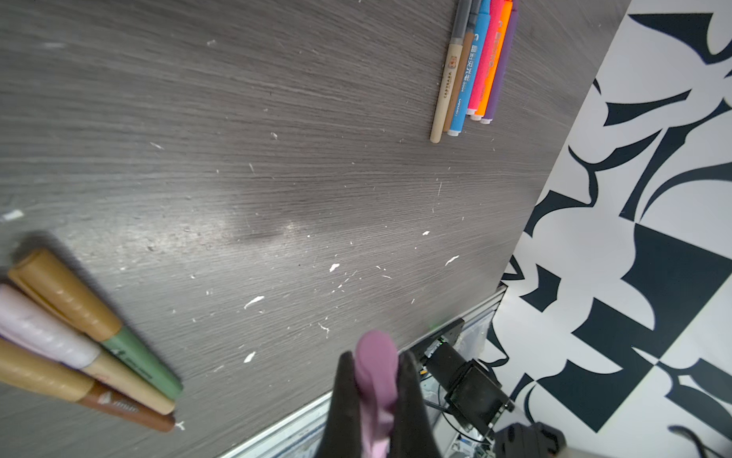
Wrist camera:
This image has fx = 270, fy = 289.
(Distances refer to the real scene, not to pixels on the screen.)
How far is pixel 160,19 away from pixel 370,448? About 181 mm.
How far is pixel 181,109 away from pixel 611,186? About 694 mm.
How far is pixel 141,33 away from pixel 667,70? About 724 mm.
Pixel 464,104 — depth? About 255 mm.
Estimate depth: pixel 141,33. About 118 mm.
So how far away from us is pixel 160,19 in this picture? About 119 mm.
